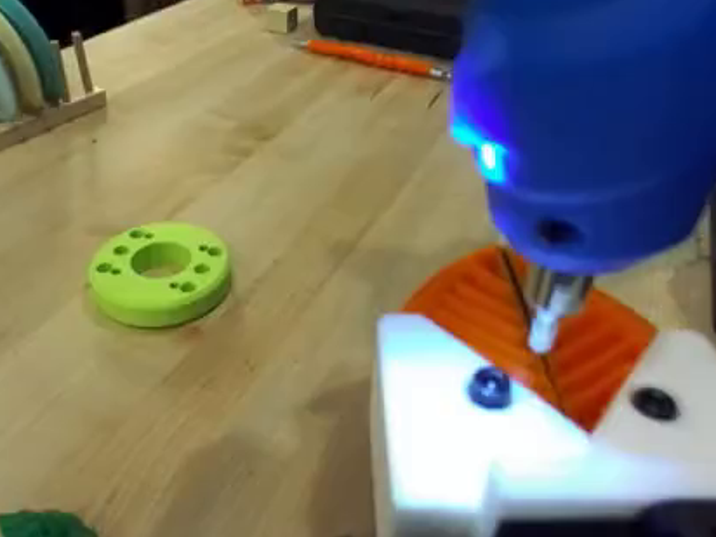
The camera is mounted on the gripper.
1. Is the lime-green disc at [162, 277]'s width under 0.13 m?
Yes
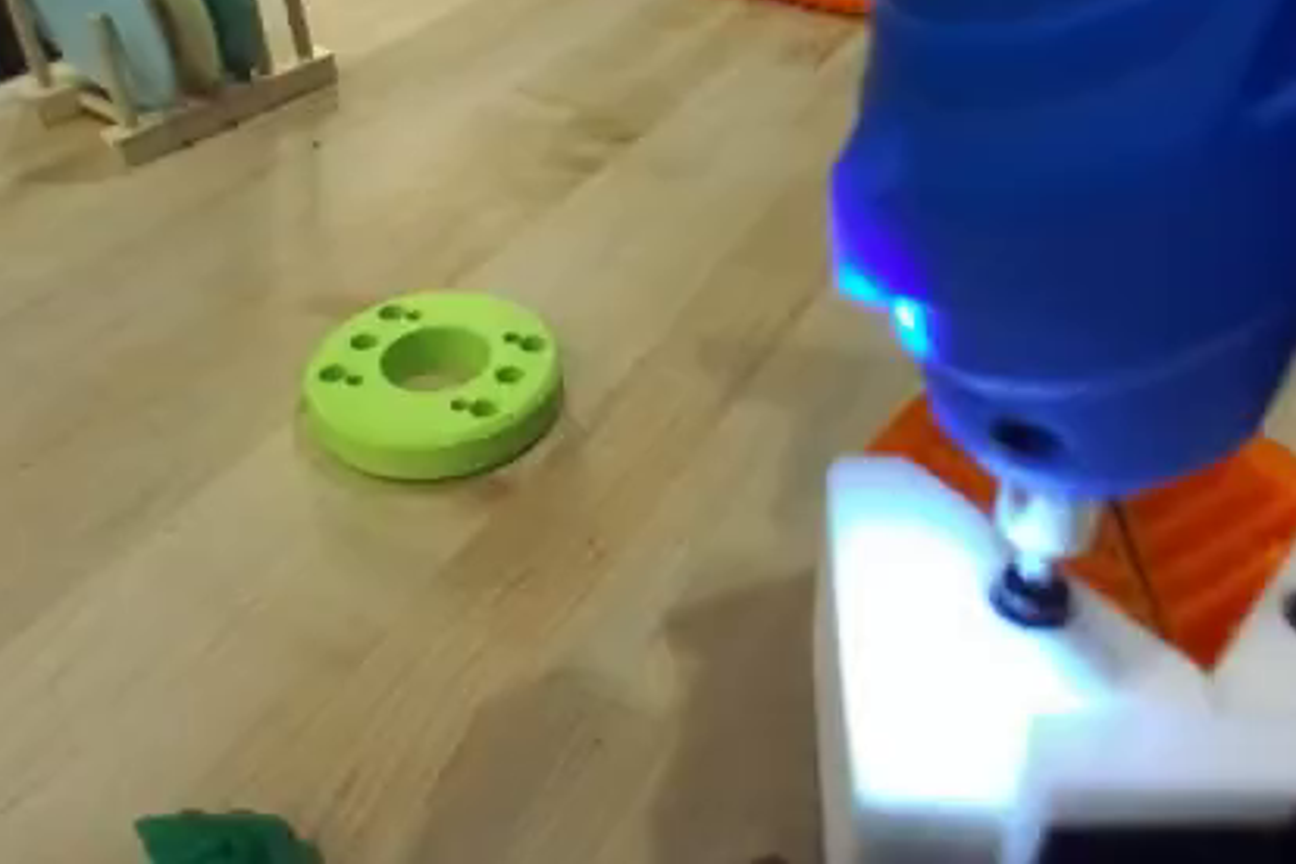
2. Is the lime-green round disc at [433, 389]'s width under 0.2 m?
Yes
